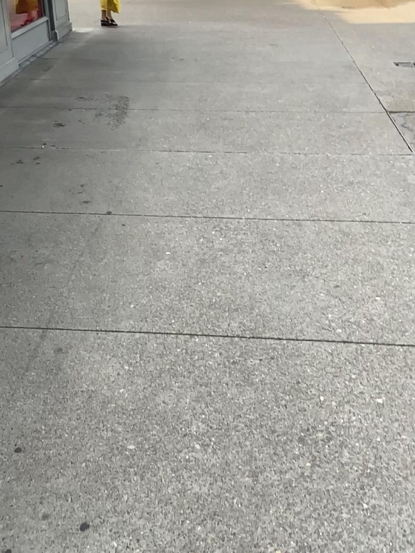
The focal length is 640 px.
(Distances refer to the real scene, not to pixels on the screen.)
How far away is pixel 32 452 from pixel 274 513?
2.42ft

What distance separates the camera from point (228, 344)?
2468 millimetres

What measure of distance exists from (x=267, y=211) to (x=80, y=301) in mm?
1295

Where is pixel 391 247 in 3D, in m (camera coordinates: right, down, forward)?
(0.90, -0.14, 3.16)

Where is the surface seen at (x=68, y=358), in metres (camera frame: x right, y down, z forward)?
(-0.51, 0.30, 2.38)

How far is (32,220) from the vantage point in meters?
3.46

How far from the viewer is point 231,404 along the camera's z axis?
2.18 metres

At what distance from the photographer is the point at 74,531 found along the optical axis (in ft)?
5.68

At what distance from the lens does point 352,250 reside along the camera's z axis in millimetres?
3135

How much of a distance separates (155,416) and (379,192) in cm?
224

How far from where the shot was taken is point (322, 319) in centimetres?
261

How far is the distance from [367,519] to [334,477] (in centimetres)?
16

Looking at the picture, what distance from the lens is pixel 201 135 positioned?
15.5ft

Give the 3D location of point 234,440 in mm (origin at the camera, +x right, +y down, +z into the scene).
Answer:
(83, 506, 2028)

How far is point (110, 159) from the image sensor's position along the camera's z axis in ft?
14.0

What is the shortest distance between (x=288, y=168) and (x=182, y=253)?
4.41 feet

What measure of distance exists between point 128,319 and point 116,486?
86 centimetres

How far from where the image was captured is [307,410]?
7.05 feet
